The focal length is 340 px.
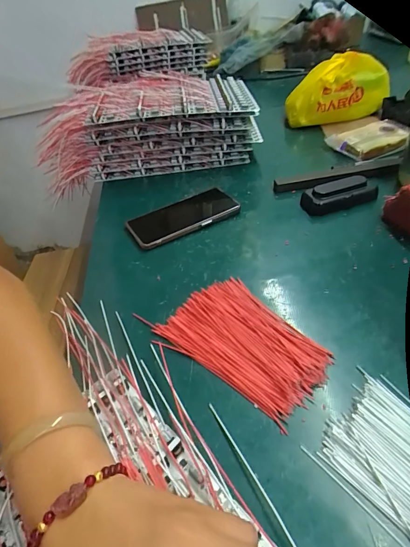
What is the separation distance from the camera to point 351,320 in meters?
0.345

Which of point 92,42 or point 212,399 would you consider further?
point 92,42

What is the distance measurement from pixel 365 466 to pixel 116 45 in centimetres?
108.7

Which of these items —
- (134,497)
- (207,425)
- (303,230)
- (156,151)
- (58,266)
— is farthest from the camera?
(58,266)

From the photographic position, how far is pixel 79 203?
1375mm

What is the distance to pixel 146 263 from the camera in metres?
0.443

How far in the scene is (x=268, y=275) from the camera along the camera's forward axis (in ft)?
1.326

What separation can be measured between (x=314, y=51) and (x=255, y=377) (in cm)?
100.4

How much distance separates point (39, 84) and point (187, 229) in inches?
36.43

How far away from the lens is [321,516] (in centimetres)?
22.5

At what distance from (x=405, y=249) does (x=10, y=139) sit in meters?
1.316

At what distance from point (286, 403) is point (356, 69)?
64.0 centimetres

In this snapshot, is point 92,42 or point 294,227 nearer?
point 294,227

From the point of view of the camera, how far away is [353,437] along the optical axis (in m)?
0.256

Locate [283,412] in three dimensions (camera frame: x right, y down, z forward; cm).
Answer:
(6.5, 11.5, 27.9)

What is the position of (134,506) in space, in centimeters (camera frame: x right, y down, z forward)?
(-3.8, 12.4, 17.9)

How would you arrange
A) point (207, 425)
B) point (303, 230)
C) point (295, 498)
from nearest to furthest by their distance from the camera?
1. point (295, 498)
2. point (207, 425)
3. point (303, 230)

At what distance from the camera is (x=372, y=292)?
369 mm

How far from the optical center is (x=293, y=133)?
0.708 metres

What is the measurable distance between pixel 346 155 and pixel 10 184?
127.8cm

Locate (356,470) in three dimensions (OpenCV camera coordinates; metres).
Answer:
(0.109, 0.142, 0.242)

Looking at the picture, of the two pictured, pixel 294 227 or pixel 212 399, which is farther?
pixel 294 227

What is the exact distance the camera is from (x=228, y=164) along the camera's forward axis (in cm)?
62.7
